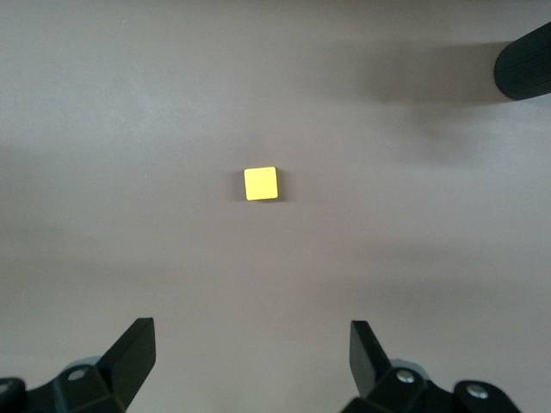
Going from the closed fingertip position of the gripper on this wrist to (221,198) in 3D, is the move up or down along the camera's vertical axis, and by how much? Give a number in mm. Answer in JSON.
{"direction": "up", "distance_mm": 76}

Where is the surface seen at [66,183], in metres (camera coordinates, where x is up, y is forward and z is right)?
(0.043, 0.583, -0.373)

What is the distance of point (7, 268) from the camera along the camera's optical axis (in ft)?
1.997

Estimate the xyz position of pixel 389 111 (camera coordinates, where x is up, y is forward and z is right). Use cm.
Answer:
(16.1, 55.5, 18.7)

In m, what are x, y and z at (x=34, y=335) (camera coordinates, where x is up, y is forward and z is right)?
(-0.242, 0.626, -0.461)

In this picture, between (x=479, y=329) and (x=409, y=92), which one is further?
(x=479, y=329)

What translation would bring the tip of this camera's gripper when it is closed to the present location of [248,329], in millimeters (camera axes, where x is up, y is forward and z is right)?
(-167, 452, -43)

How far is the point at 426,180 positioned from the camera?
57.0 cm

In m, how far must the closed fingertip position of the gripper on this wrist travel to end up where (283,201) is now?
0.424

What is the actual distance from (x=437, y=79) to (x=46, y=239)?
738 mm

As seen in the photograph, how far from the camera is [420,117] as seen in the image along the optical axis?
1.823 feet

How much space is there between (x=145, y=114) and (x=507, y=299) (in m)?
0.720

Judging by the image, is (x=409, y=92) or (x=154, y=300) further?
(x=154, y=300)

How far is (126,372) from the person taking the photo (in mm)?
122

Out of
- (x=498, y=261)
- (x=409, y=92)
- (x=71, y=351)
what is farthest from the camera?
(x=71, y=351)

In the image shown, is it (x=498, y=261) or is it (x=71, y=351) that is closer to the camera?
(x=498, y=261)

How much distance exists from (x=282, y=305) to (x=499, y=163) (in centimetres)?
45.1

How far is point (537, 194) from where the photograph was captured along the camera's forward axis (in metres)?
0.569

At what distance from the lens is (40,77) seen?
0.558 metres

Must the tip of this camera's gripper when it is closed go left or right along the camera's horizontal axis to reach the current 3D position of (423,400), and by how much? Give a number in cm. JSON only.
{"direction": "right", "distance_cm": 5.4}

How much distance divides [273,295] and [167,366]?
9.78 inches

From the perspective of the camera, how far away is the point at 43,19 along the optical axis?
54.5cm

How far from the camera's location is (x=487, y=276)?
1.941 feet

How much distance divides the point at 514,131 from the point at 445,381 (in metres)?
0.469

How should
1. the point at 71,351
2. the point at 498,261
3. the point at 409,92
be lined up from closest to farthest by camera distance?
the point at 409,92
the point at 498,261
the point at 71,351

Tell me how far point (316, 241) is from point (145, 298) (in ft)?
1.084

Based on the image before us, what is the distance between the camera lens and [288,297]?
60.5 centimetres
